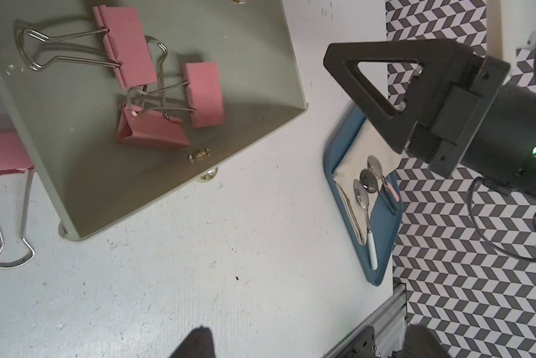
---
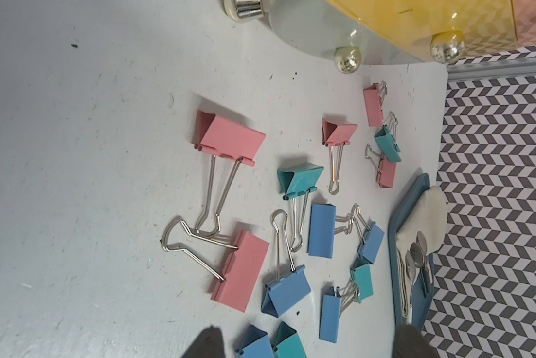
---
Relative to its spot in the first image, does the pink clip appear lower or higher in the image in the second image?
Lower
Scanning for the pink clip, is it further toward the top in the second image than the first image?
No
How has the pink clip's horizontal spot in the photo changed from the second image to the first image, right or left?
Left
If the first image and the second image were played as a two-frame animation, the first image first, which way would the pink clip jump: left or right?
Right
